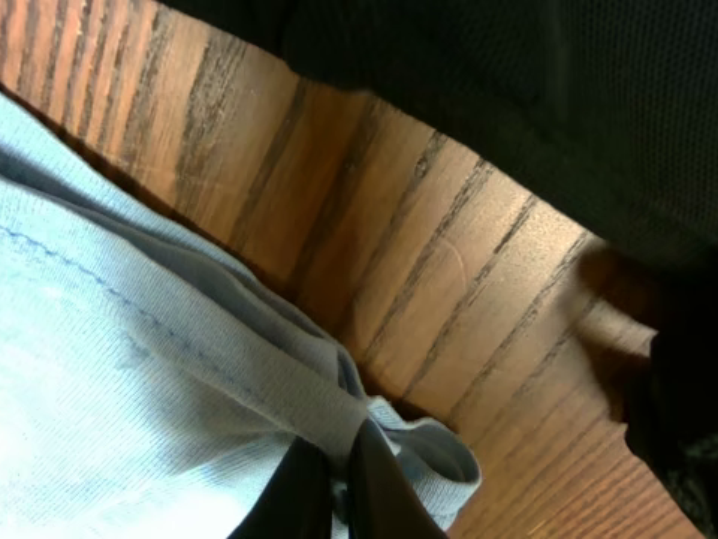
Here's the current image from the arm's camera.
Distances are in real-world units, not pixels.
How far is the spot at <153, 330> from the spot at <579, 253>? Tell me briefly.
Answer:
About 3.1 inches.
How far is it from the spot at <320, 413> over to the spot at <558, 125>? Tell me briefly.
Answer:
About 2.4 inches apart.
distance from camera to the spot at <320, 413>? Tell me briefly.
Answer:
Approximately 3.4 inches.
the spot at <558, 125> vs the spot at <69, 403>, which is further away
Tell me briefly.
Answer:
Looks like the spot at <69, 403>.
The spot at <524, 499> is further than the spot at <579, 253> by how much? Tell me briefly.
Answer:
The spot at <524, 499> sits 1.3 inches further back.
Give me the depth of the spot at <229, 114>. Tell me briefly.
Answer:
It's 2.9 inches away.
